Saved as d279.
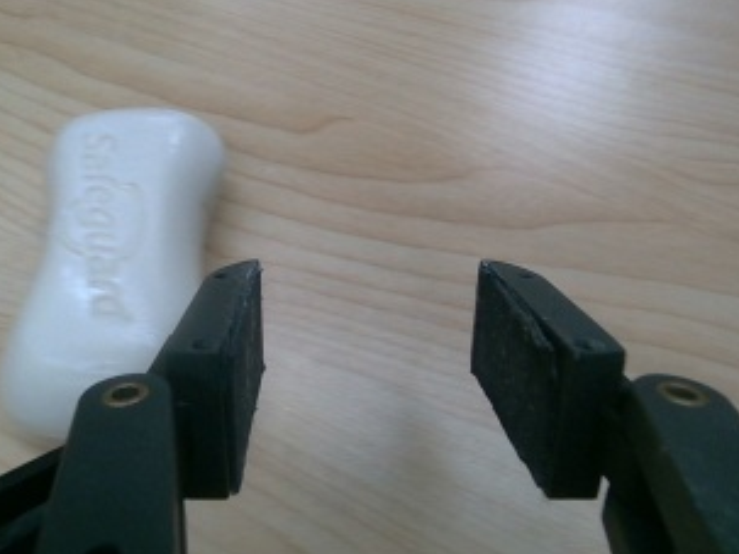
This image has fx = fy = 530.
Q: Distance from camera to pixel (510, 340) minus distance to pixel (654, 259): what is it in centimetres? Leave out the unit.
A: -7.6
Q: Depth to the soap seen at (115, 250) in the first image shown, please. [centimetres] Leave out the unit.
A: 11.9
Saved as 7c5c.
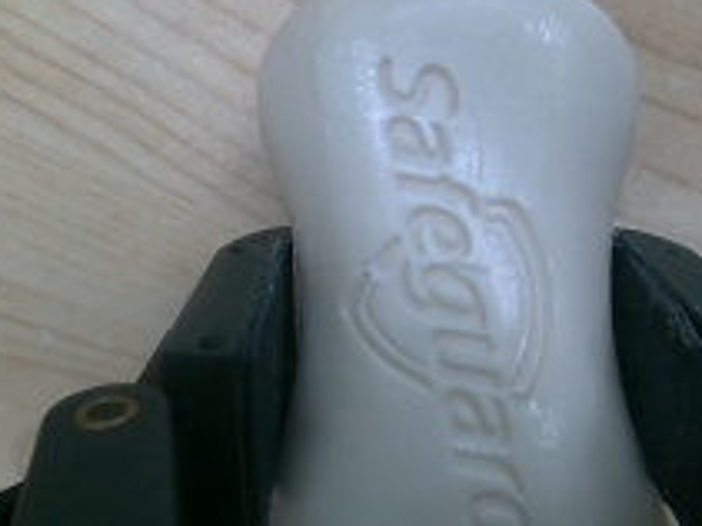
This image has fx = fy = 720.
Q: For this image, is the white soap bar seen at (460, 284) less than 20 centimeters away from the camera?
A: yes
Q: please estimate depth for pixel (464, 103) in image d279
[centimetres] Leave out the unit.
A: 19.0
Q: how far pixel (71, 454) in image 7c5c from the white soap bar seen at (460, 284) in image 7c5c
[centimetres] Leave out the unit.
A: 4.2
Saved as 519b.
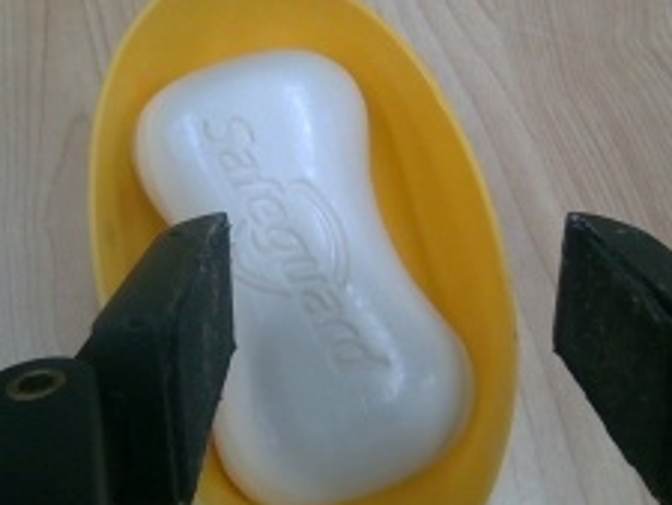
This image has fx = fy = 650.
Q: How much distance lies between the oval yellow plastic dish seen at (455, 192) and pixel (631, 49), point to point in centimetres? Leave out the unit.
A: 11.0
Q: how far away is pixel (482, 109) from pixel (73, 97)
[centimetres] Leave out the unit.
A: 11.9
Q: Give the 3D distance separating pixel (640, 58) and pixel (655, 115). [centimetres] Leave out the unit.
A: 2.0
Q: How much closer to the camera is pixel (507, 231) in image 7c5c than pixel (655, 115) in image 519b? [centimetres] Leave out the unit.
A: 11.4
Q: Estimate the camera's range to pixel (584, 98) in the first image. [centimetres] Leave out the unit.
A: 19.6
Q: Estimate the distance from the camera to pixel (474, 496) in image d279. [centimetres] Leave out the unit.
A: 13.1
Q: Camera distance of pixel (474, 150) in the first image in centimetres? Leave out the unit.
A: 18.1
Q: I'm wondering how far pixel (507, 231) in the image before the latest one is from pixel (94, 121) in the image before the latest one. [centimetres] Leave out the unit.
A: 7.2
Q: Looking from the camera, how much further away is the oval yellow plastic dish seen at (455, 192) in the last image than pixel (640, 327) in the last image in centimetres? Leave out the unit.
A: 5.2
